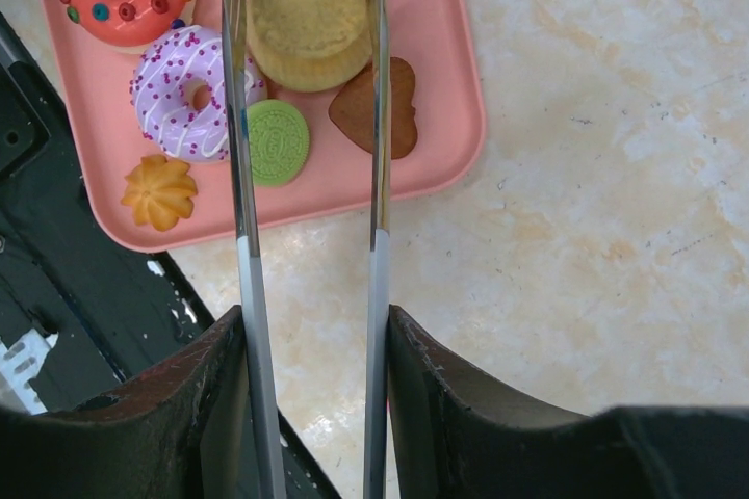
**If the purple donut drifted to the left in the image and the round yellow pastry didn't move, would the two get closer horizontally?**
No

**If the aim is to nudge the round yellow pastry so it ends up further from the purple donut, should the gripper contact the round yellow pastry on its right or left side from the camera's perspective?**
Left

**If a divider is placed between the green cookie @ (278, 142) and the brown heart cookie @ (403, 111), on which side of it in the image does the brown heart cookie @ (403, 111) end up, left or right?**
Right

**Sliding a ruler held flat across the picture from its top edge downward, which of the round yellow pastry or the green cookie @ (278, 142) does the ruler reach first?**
The round yellow pastry

